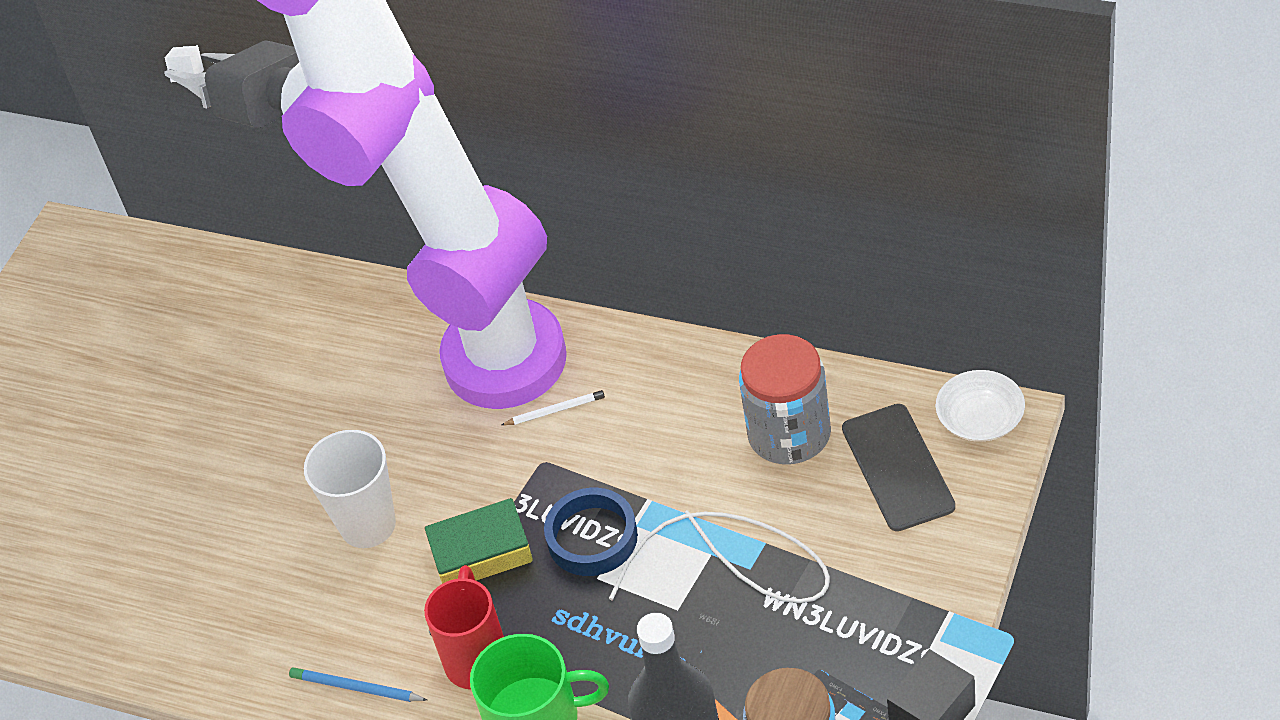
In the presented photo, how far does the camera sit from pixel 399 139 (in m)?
2.272

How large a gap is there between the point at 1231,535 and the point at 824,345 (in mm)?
918

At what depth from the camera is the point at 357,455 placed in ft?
7.933

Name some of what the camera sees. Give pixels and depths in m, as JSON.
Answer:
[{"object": "pen", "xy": [354, 685], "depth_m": 2.318}]

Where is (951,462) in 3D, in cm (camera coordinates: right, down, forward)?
(32.1, 10.6, 240.8)

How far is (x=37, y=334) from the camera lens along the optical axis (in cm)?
268.8

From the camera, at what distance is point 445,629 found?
2.314m

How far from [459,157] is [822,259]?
48.2 centimetres

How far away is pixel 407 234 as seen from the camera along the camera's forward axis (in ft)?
9.339

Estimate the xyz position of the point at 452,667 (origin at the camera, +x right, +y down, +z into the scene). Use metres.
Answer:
(-0.183, 0.300, 2.284)

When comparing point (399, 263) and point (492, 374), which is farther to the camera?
point (399, 263)

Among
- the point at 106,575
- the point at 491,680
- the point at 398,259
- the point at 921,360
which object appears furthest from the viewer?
the point at 398,259

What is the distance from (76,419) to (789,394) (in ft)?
2.683

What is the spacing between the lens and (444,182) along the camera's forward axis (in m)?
2.326

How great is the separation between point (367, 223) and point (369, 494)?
587mm

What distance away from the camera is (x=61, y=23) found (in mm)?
2756

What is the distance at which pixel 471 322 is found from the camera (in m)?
2.426

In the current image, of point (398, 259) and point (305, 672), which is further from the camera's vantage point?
point (398, 259)
